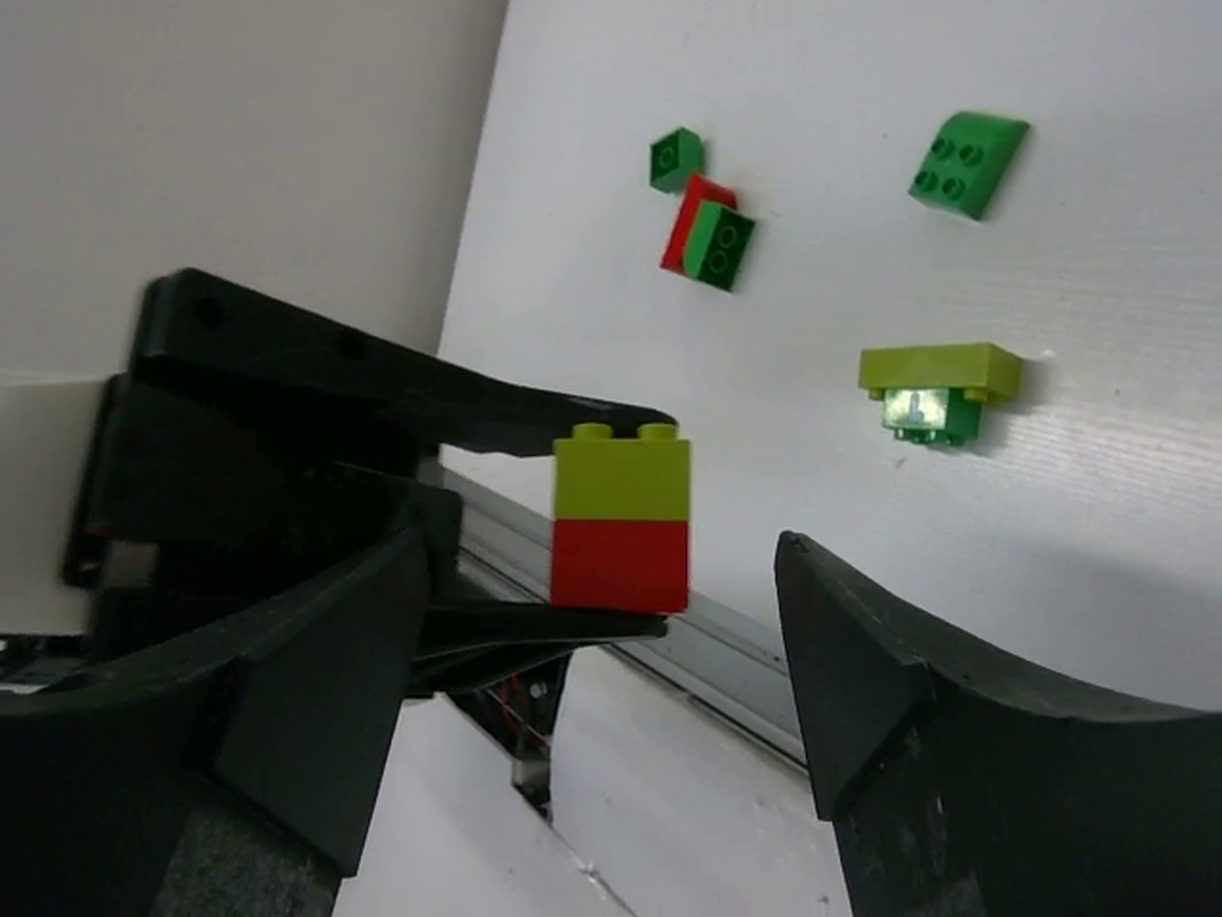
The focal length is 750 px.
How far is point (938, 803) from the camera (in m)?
0.071
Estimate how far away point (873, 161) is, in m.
0.407
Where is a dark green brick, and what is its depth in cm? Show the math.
Position in the image: (676, 157)
Endpoints: (676, 130), (676, 191)
Size in the image = 191 - 130 = 61 px
Real size ≈ 4.0 cm
Distance = focal length * real size / size in the image = 750 * 4.0 / 61 = 49.2 cm
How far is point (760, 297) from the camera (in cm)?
45.8
